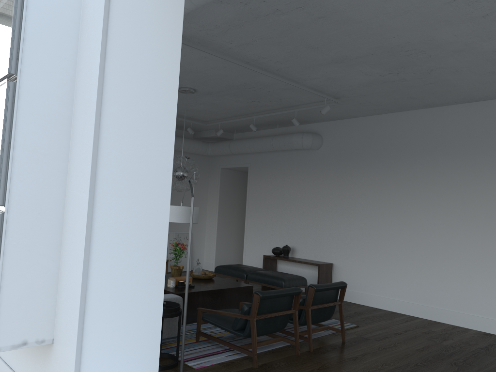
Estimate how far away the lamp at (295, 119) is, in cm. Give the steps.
Opposite edges: (295, 111), (299, 124)
Real size: about 23.1 cm
Size in the image = sqrt((299 - 295)^2 + (124 - 111)^2) = 14 px
Focal length: about 430 px
Depth = focal length * real size / size in the image = 430 * 23.1 / 14 = 709.5 cm
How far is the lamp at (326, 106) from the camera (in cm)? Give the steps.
Opposite edges: (326, 98), (321, 113)
Real size: about 23.7 cm
Size in the image = sqrt((326 - 321)^2 + (113 - 98)^2) = 16 px
Depth = focal length * real size / size in the image = 430 * 23.7 / 16 = 636.9 cm
